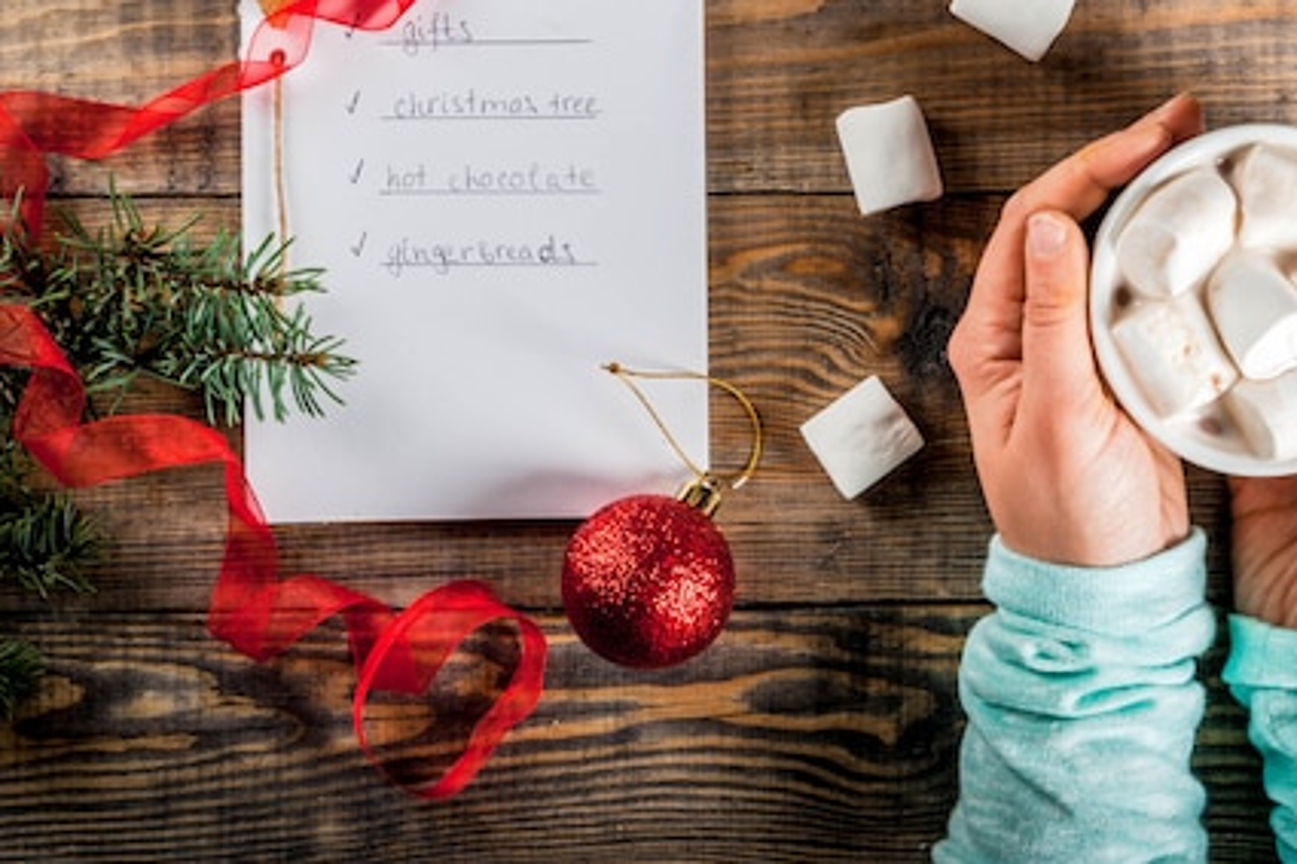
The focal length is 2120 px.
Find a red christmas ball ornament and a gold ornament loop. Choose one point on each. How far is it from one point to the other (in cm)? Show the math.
Red christmas ball ornament: at (657, 560), depth: about 62.7 cm
Gold ornament loop: at (703, 477), depth: about 68.1 cm
Offset in the image plane: about 2.2 cm
Depth offset = 68.1 - 62.7 = 5.4 cm
Straight-line distance = sqrt(offset in the image plane^2 + depth offset^2) = sqrt(2.2^2 + 5.4^2) = 5.8 cm
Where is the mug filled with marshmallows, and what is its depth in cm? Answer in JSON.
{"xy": [1268, 300], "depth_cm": 58.4}
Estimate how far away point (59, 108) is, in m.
0.684
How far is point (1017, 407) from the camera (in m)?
0.653
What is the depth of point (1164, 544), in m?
0.663
